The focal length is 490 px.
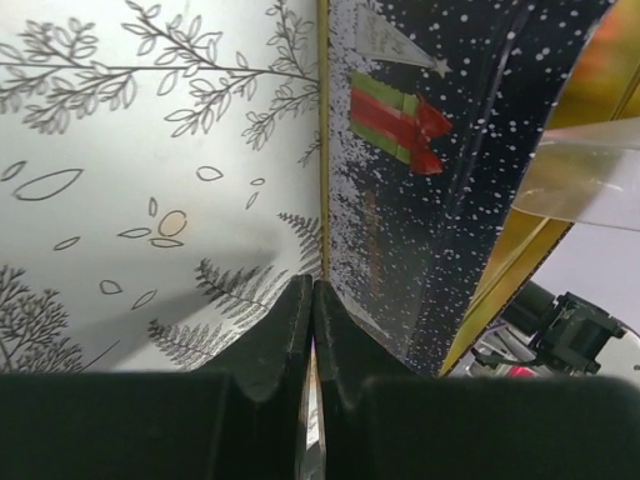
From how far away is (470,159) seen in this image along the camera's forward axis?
101 mm

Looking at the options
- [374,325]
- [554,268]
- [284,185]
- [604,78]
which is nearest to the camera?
[284,185]

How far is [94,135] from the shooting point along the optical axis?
84mm

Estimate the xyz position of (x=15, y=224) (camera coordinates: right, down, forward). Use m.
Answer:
(-0.052, -0.003, 0.082)

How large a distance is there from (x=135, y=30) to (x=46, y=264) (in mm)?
46

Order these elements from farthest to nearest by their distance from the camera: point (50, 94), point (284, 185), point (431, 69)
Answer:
point (284, 185), point (431, 69), point (50, 94)

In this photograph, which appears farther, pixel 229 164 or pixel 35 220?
pixel 229 164

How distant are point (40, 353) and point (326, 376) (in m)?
0.065

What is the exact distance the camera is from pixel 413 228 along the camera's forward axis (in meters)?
0.130

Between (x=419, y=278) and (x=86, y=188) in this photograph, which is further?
(x=419, y=278)

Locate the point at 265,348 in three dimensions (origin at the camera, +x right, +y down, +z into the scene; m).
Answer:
(-0.010, 0.020, 0.091)

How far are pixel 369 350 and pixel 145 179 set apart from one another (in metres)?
0.055

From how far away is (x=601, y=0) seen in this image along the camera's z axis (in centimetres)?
7.5

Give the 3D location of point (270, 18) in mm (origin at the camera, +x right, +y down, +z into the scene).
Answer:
(-10, -45, 99)

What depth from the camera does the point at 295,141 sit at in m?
0.130

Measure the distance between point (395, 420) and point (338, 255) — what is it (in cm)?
14.0

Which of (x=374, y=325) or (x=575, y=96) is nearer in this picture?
(x=374, y=325)

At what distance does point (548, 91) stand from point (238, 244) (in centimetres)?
8.6

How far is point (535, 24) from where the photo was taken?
7.9cm

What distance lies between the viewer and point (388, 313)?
0.166 m

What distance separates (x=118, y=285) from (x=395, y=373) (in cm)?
6.6

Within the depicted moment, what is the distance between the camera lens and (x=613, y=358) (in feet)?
1.699

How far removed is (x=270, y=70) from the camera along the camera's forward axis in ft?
0.354
